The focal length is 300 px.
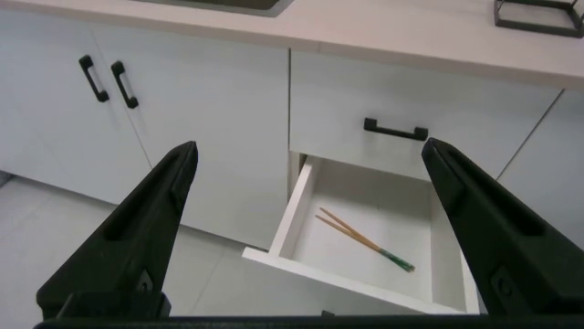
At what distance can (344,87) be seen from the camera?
0.48 m

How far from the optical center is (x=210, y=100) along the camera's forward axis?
1.894ft

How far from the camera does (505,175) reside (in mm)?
508

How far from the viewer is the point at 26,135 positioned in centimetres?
88.3

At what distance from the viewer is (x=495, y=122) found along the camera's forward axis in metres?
0.45

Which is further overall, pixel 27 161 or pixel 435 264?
pixel 27 161

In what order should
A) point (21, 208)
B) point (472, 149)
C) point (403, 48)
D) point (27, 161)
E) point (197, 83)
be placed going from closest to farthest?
point (403, 48) < point (472, 149) < point (197, 83) < point (27, 161) < point (21, 208)

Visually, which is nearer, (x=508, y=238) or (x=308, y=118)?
(x=508, y=238)

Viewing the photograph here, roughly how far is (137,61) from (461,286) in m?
0.69

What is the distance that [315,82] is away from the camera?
48.8cm

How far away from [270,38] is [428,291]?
55.1 centimetres

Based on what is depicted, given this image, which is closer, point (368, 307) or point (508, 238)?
point (508, 238)

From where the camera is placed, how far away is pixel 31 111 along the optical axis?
79.0cm

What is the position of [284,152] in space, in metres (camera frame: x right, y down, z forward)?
(-0.015, -0.037, 0.613)

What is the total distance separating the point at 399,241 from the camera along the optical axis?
26.22 inches

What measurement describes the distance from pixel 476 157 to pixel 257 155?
1.331 ft

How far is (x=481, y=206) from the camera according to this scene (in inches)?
3.67

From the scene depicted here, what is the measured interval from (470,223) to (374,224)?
0.62 m

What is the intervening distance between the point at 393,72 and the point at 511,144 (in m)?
0.22

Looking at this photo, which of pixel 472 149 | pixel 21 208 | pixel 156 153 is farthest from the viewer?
pixel 21 208

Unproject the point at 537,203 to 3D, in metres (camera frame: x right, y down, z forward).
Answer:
(0.431, 0.057, 0.525)

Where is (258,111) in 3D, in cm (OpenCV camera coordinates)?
(-6.1, -10.9, 56.2)

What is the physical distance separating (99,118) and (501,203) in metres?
0.83
